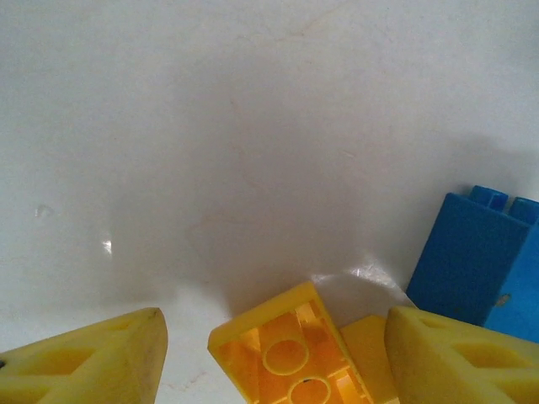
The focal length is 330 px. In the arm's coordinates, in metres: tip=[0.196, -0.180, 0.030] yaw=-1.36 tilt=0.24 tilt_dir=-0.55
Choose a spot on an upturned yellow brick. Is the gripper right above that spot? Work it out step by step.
Upturned yellow brick: pixel (285, 374)
Where the gripper would land: (275, 324)
Offset right in the image ~ 0.002 m
Offset up in the image ~ -0.012 m
Image right, in the arm's axes = (cos(yaw), sin(yaw)) = (cos(-1.36), sin(-1.36)) = (0.209, -0.978)
Image up, in the arm's axes = (-sin(yaw), cos(yaw)) = (0.978, 0.209)
Move = offset right * image right + offset up * image up = 0.002 * (0.209, -0.978) + (-0.012) * (0.978, 0.209) = (-0.011, -0.004) m
Target = tip + move = (0.196, -0.180) + (-0.011, -0.004) = (0.185, -0.184) m
Distance to move = sqrt((-0.011)**2 + (-0.004)**2) = 0.012 m
Lined up (within 0.02 m)? 0.012 < 0.02, so yes
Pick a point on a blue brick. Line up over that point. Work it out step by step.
Blue brick: pixel (476, 261)
Where the gripper would land: (275, 324)
Offset right in the image ~ 0.053 m
Offset up in the image ~ 0.019 m
Image right, in the arm's axes = (cos(yaw), sin(yaw)) = (cos(-1.36), sin(-1.36)) = (0.209, -0.978)
Image up, in the arm's axes = (-sin(yaw), cos(yaw)) = (0.978, 0.209)
Move = offset right * image right + offset up * image up = 0.053 * (0.209, -0.978) + 0.019 * (0.978, 0.209) = (0.030, -0.048) m
Target = tip + move = (0.196, -0.180) + (0.030, -0.048) = (0.226, -0.228) m
Distance to move = sqrt(0.030**2 + (-0.048)**2) = 0.057 m
Lined up before the move (within 0.02 m)? 0.057 >= 0.02, so no
